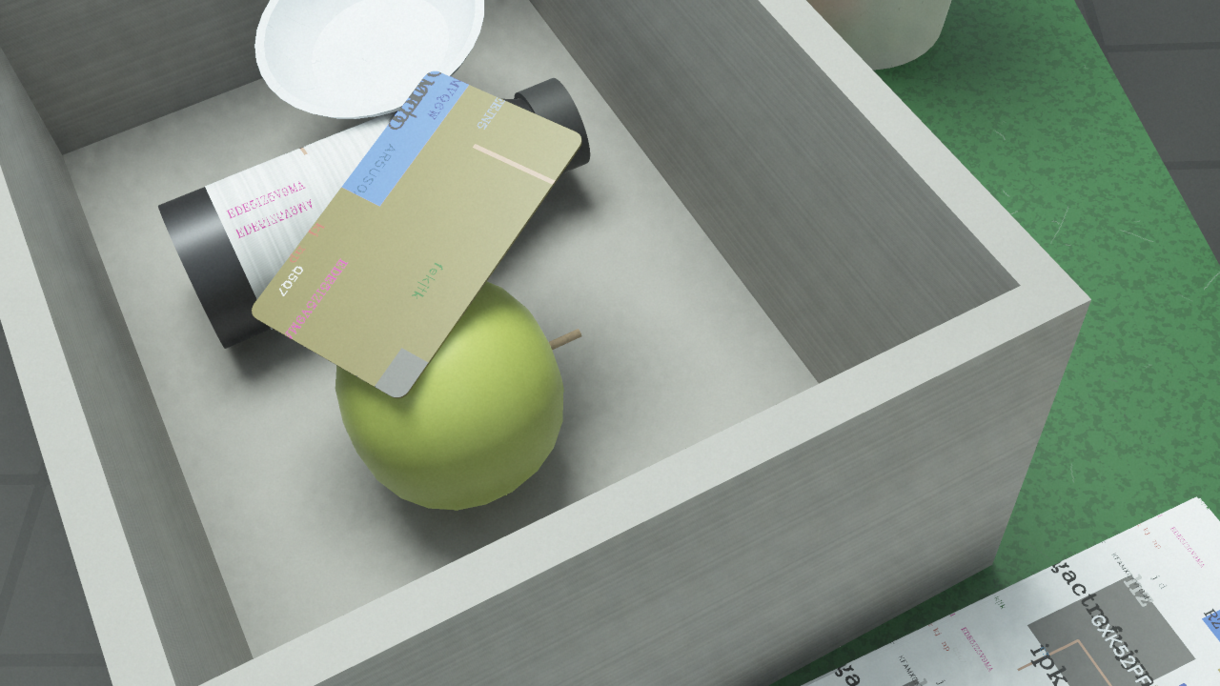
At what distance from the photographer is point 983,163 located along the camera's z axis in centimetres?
45.4

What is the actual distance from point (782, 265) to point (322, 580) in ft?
0.521

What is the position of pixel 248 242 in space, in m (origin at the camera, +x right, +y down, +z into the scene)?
(-0.106, -0.029, 0.393)

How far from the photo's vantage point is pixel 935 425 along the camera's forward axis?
280 mm

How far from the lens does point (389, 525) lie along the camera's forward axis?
0.384 meters

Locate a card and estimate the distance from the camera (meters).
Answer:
(416, 232), 0.355 meters

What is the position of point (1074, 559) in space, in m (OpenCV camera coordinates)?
(0.121, 0.056, 0.348)

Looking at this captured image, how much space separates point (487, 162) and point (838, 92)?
0.323 feet

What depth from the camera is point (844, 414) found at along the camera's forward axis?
25.9 cm

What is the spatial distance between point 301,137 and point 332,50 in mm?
46

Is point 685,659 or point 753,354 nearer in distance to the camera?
point 685,659

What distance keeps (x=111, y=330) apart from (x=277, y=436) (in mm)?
57

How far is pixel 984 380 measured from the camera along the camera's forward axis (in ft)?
0.902

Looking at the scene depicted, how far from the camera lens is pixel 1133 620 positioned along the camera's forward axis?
33.7 centimetres

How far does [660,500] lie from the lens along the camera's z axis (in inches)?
9.86

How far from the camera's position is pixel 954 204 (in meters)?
0.288

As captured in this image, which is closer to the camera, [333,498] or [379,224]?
[379,224]

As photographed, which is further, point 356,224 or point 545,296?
point 545,296
